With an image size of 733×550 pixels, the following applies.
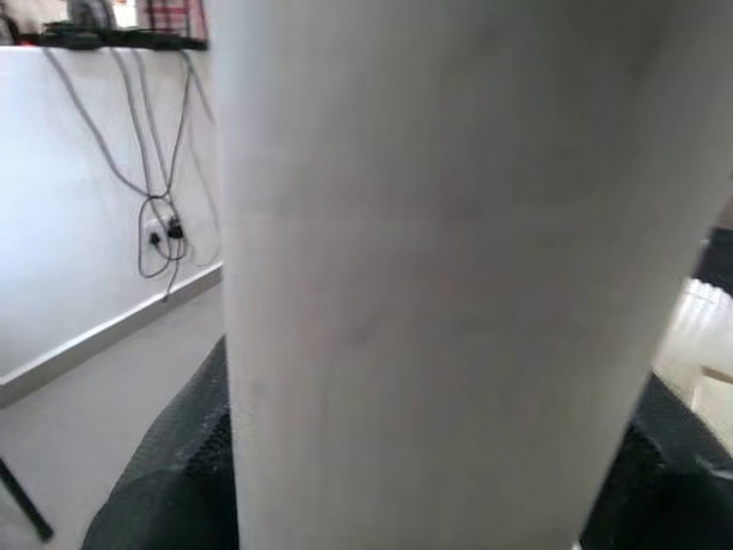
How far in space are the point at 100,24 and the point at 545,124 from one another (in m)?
1.25

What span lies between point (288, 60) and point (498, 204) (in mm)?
24

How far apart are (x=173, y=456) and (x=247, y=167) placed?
0.04m

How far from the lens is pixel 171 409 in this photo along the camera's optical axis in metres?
0.07

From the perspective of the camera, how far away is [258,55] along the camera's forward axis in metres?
0.04

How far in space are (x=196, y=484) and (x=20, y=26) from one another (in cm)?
117.4

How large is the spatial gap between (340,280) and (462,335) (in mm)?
15

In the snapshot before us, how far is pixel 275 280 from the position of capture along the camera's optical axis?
0.171 feet

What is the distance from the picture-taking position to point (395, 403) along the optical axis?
0.06m

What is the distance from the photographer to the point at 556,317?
51 mm

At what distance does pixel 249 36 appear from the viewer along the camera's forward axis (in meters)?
0.04

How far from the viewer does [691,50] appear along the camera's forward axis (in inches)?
1.60

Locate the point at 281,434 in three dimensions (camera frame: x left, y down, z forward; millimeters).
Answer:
(11, 21, 59)

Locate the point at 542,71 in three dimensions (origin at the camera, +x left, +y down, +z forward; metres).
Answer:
(-0.015, -0.018, 0.041)

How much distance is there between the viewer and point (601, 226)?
0.153 feet

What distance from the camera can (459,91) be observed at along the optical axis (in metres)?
0.04

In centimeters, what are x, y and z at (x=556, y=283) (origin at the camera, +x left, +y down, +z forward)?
(-2.0, 0.1, 4.9)
